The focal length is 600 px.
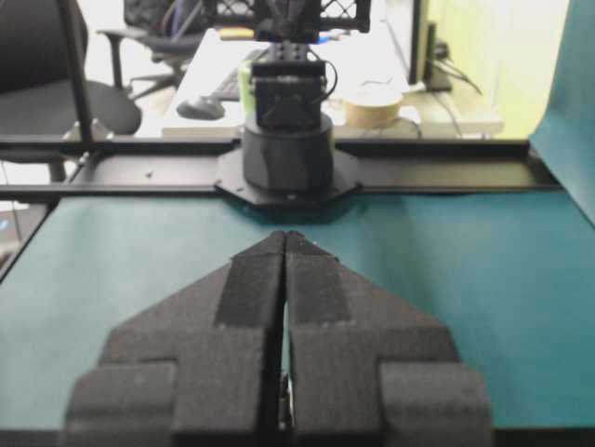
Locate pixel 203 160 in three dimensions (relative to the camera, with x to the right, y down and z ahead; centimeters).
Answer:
(-12.5, -9.9, 82.9)

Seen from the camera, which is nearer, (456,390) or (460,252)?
(456,390)

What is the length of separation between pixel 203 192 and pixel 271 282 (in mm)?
628

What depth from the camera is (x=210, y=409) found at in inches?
3.08

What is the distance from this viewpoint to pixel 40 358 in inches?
19.03

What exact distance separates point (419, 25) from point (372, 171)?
49.7cm

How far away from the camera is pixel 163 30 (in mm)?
2864

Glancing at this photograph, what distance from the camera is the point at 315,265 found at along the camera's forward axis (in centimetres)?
12.6

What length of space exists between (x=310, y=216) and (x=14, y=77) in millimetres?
1412

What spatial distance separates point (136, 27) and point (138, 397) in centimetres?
306.6

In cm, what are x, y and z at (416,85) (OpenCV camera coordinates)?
(25.0, -29.9, 122.6)

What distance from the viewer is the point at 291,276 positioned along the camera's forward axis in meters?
0.126

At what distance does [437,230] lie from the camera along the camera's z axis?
66.3 centimetres

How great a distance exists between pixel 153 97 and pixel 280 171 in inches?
105.41

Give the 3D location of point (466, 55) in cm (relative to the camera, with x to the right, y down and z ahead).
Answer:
(47.1, -48.4, 165.1)

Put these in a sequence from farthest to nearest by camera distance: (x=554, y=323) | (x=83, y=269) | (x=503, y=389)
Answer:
(x=83, y=269), (x=554, y=323), (x=503, y=389)

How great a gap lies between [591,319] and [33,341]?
47.7 centimetres

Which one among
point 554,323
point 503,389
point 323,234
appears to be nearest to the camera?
point 503,389

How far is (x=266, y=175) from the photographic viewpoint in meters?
0.689

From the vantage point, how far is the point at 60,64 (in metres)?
1.795

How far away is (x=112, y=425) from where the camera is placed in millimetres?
78

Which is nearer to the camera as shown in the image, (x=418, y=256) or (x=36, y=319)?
(x=36, y=319)

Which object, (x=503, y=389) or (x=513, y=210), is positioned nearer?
(x=503, y=389)
